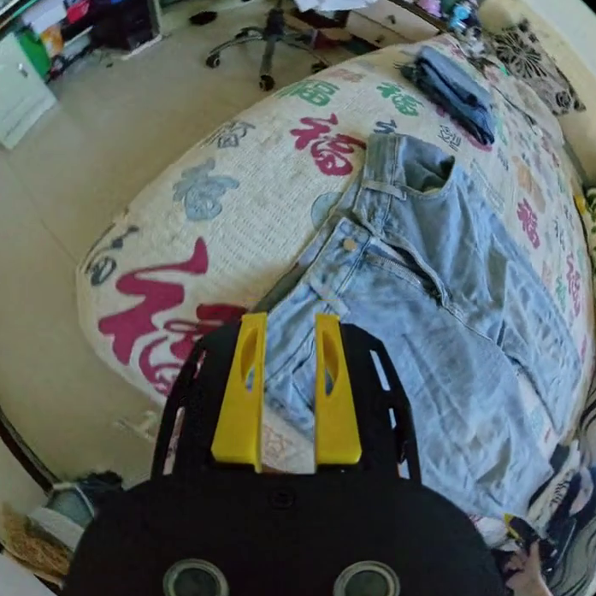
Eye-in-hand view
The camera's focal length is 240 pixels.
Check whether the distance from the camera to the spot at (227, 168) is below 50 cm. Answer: yes
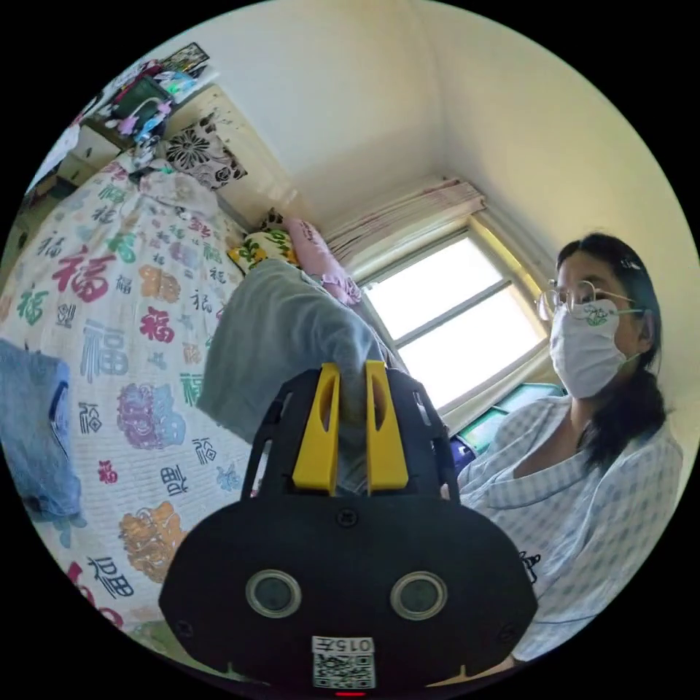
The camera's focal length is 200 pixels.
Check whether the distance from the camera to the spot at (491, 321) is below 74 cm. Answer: no
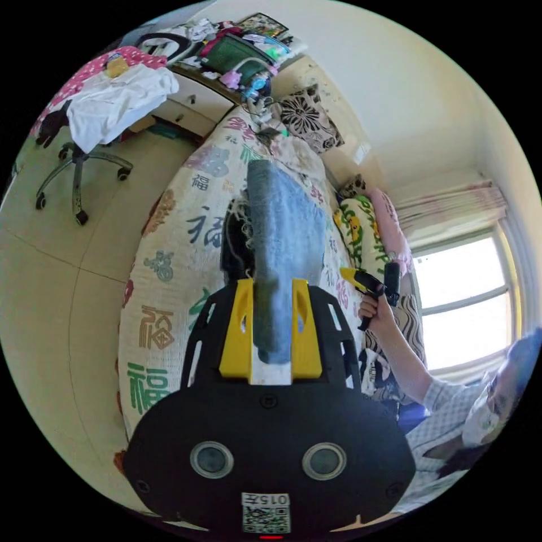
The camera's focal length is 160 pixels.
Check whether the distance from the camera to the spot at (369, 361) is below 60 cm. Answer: no
